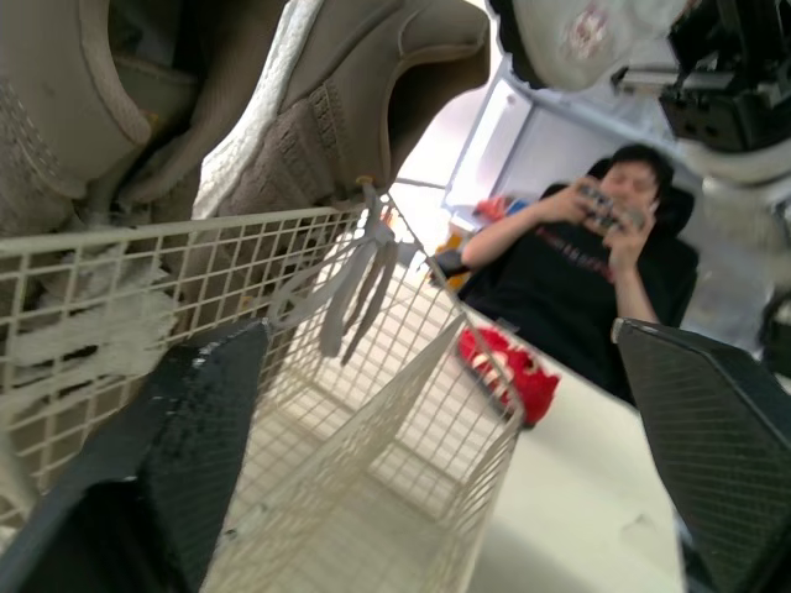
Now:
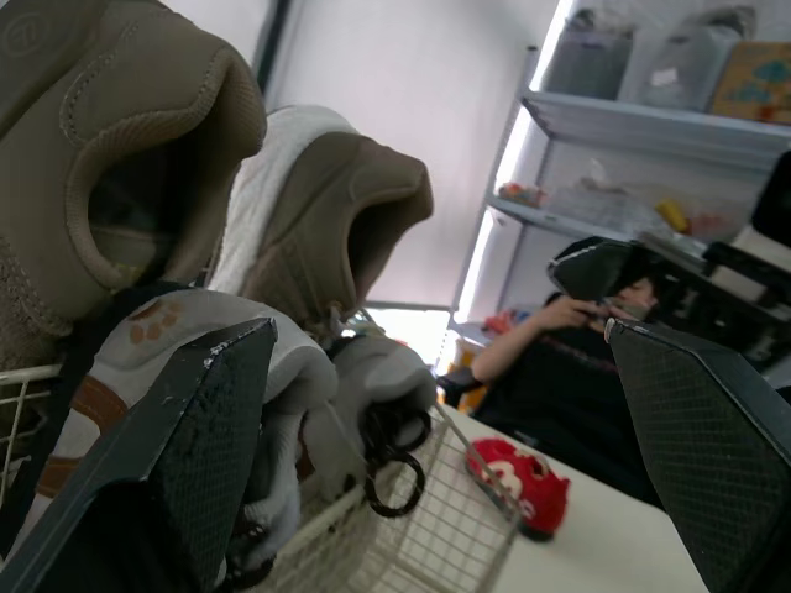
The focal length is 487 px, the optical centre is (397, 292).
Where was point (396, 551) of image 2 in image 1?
[394, 433]
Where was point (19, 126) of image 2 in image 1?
out of view
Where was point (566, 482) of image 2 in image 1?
[555, 379]
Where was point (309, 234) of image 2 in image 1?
[345, 91]
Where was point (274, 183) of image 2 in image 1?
[304, 20]
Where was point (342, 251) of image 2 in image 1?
[383, 117]
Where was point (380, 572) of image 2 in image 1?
[379, 451]
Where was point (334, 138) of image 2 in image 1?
out of view
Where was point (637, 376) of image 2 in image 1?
on the gripper
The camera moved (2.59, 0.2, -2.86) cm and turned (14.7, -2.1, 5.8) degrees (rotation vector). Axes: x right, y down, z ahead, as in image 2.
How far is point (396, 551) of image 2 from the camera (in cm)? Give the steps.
Same point in image 1: (394, 433)
Lens distortion: small
Without the rotation = (394, 433) rotated by (-14.7, 2.1, -5.8) degrees = (435, 581)
Disparity in x = 435 − 396 = 39 px
Pixels from centre = 435 − 397 = 38 px
Depth = (focal length × move right − pixels from centre × move ahead) ÷ disparity = (487 × 2.59 − 38 × (-2.86)) ÷ 39 = (1261.33 − (-108.68)) ÷ 39 = 1370.01 ÷ 39 = 35.1 cm
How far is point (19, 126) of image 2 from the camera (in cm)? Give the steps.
Same point in image 1: out of view, so can't triangulate
Depth by eye ≈ 12.8 cm
